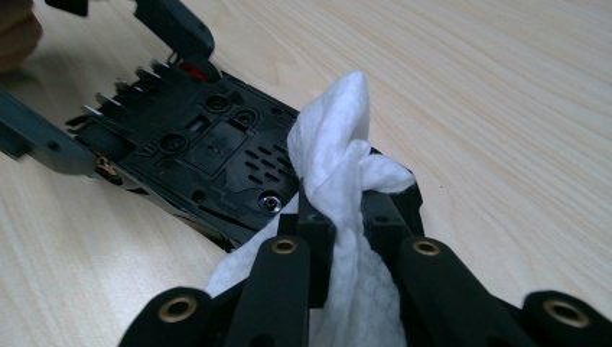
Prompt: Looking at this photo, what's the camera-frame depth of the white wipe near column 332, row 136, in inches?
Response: Roughly 3.6 in

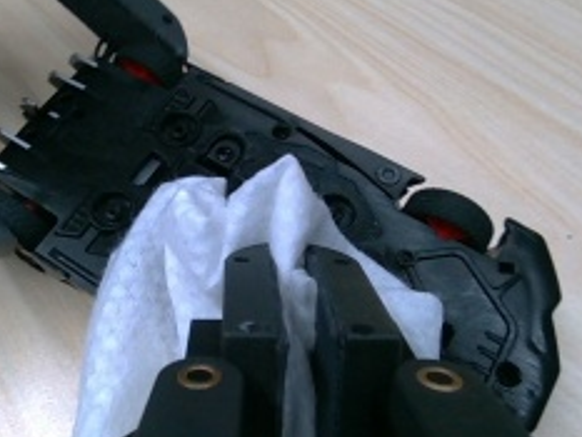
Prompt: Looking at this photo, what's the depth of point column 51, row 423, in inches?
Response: Roughly 5.1 in

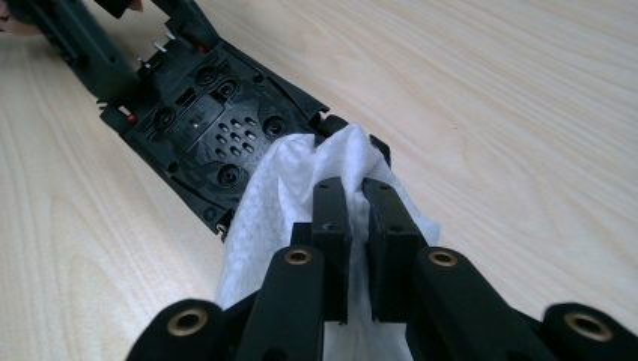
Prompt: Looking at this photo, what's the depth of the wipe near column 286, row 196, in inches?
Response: Roughly 3.8 in

